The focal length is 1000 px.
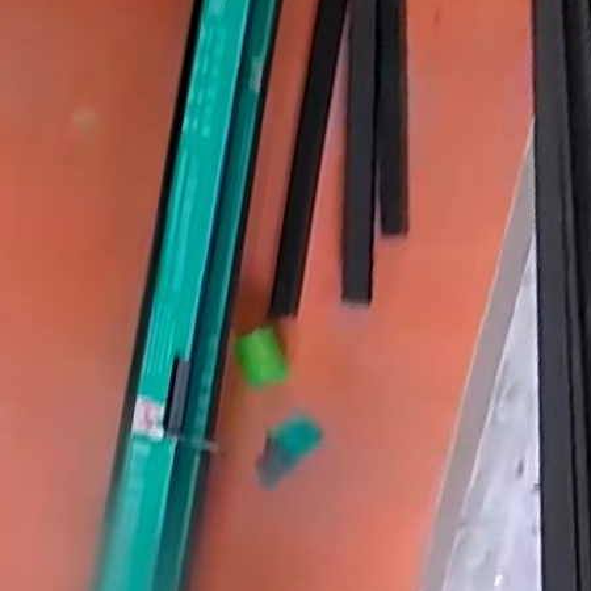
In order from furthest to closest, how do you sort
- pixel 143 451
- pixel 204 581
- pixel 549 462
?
pixel 204 581 → pixel 143 451 → pixel 549 462

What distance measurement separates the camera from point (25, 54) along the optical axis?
112.6 centimetres

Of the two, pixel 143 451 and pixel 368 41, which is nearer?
pixel 143 451

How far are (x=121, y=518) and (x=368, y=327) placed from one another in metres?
0.34

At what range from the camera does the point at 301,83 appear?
43.96 inches

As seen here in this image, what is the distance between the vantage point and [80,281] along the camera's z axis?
1.12 meters

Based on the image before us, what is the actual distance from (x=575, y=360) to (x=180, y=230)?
0.36 meters

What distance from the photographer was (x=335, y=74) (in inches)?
43.96

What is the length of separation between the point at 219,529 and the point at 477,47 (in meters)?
0.59

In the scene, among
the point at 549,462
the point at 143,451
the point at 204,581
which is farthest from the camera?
the point at 204,581

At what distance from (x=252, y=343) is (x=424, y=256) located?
0.21m

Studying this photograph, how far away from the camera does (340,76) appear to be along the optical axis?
43.86 inches

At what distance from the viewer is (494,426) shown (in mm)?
1071

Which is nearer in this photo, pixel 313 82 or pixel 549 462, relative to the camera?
pixel 549 462

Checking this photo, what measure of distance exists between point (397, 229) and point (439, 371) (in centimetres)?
15.8

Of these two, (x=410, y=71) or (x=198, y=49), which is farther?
(x=410, y=71)

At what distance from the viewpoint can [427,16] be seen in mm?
1125

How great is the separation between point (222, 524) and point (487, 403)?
12.16 inches

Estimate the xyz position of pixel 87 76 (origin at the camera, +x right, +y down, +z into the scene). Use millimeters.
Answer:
(-237, -249, 1128)

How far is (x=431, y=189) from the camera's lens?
108.3cm

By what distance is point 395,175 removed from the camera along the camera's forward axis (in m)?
1.09

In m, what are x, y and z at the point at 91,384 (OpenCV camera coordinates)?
(-0.232, 0.101, 1.124)

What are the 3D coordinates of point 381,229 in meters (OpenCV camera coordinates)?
(0.092, -0.071, 1.083)
